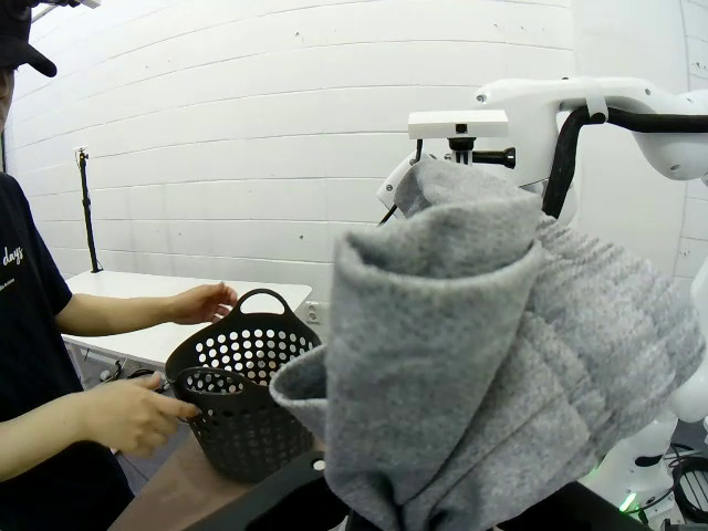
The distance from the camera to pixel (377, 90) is 1.55m.
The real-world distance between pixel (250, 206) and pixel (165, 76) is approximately 0.83m.
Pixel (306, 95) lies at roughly 1.60m from the camera.
